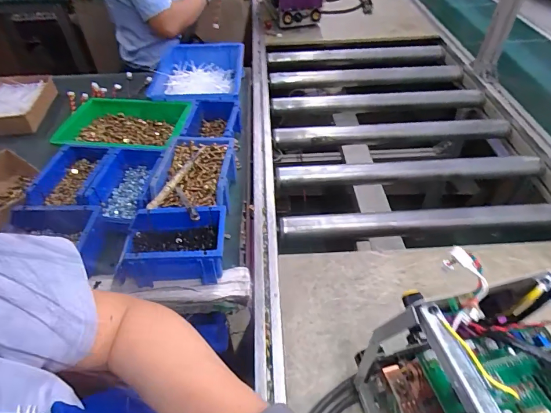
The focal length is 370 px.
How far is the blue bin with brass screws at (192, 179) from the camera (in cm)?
67.3
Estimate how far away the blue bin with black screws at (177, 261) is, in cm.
56.9
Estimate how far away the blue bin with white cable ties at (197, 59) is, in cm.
97.6
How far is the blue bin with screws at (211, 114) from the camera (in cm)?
80.0
